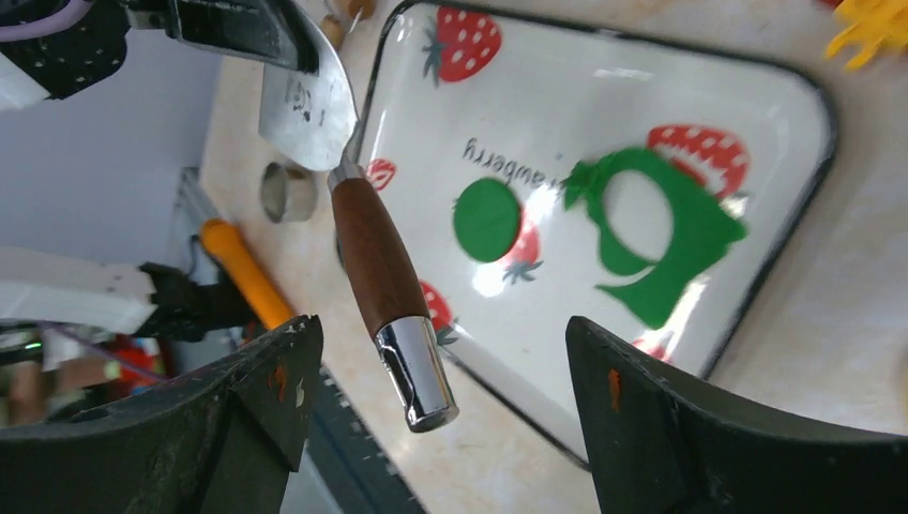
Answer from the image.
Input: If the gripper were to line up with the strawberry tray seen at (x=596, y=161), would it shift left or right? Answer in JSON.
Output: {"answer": "right"}
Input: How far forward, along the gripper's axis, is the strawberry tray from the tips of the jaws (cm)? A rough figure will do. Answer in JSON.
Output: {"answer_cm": 16}
